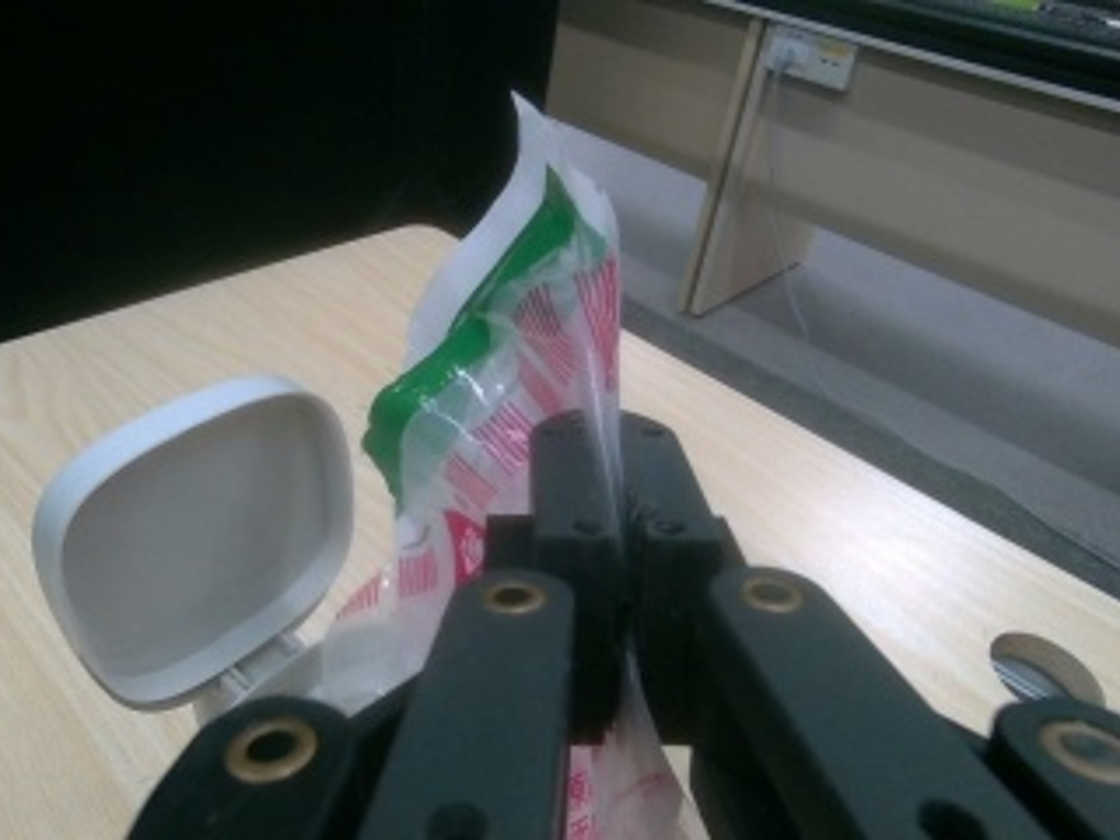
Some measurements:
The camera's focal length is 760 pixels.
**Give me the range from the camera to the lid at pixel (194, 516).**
0.18 meters from the camera.

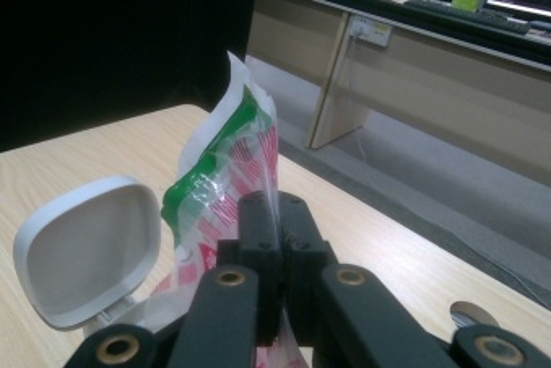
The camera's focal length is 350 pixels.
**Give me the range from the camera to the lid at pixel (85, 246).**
0.18 meters from the camera.

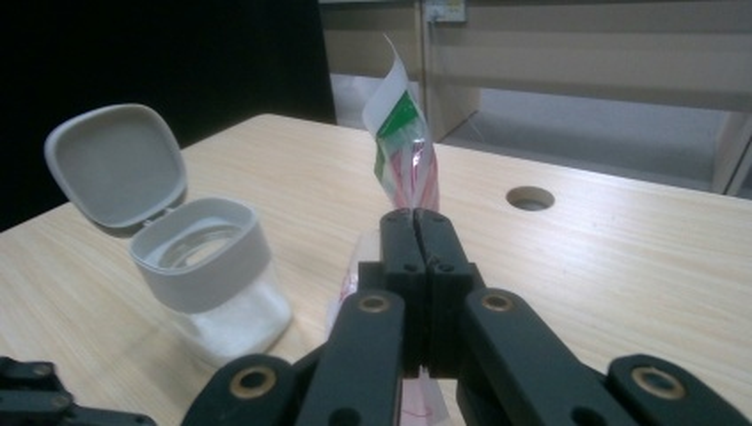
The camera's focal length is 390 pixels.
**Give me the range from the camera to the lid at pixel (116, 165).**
0.26 meters from the camera.

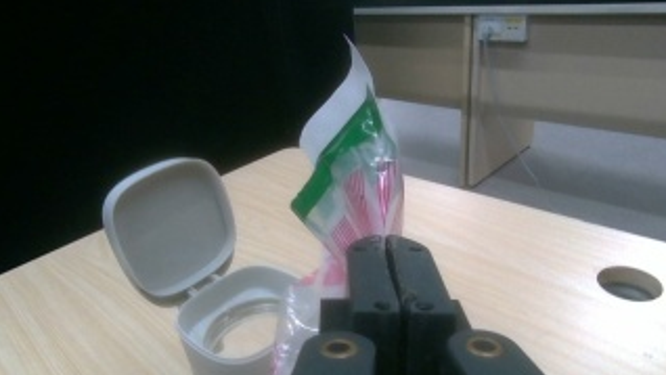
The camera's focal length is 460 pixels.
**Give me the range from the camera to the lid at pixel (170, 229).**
0.27 meters from the camera.

